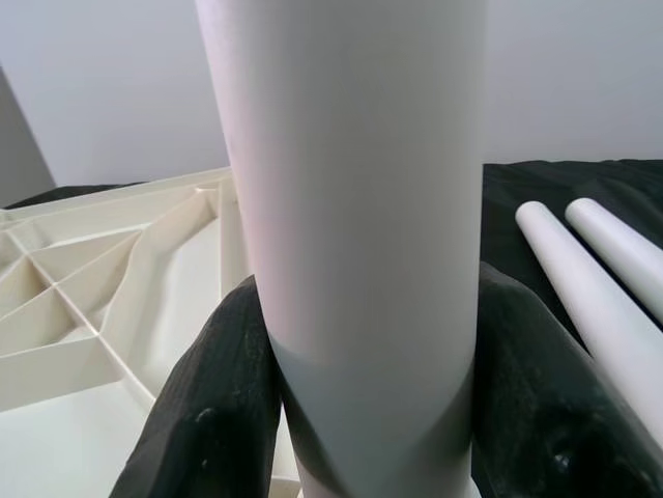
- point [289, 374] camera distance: 6.7 cm
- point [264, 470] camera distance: 6.2 cm
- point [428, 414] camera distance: 6.5 cm
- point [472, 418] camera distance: 7.0 cm
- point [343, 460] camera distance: 6.7 cm
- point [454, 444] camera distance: 6.9 cm
